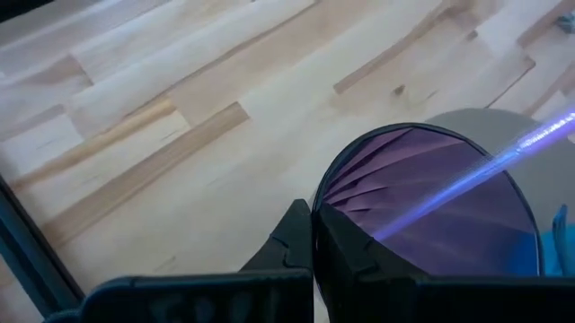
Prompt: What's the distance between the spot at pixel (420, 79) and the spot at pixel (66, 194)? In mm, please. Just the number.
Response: 385

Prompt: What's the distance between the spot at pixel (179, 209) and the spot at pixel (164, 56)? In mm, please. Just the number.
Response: 155

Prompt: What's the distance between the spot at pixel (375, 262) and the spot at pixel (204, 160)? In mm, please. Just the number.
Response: 238

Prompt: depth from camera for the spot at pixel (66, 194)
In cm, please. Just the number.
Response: 24.9

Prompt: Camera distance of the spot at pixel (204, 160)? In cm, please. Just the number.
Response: 27.7

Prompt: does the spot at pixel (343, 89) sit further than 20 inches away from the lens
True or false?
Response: False

